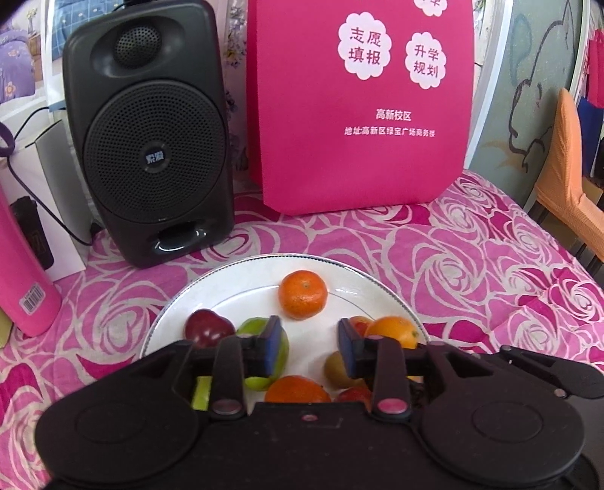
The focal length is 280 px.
Which of pixel column 90, row 370 and pixel column 446, row 277 is at the front, depth-wise? Reply in plain English.
Pretty sure it's pixel column 90, row 370.

Measured from the camera, is pixel column 279, row 104 farther than pixel column 322, row 153? Yes or no?
no

I need the depth offset of pixel column 162, row 207 relative to pixel column 474, row 372, please. Roughly is fine. Reply in plain English.
My estimate is 13 cm.

Checking: how far is pixel column 376, row 190 from my camera right now? Roughly is fine. Reply in plain English.
Estimated at 31 cm.

Measure how far pixel column 162, row 207 and pixel column 474, row 372 are from each other. Roughly is fine. Reply in plain English.
My estimate is 23 cm.

